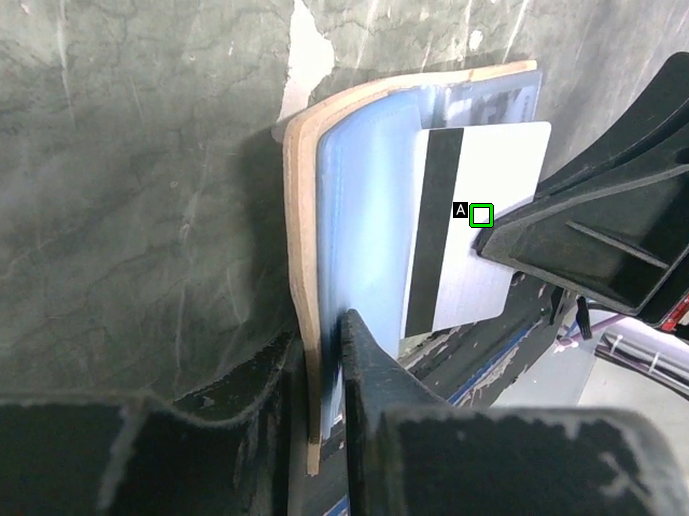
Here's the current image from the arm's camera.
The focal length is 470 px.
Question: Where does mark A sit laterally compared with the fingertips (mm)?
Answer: 57 millimeters to the right

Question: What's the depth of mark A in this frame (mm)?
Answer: roughly 175 millimeters

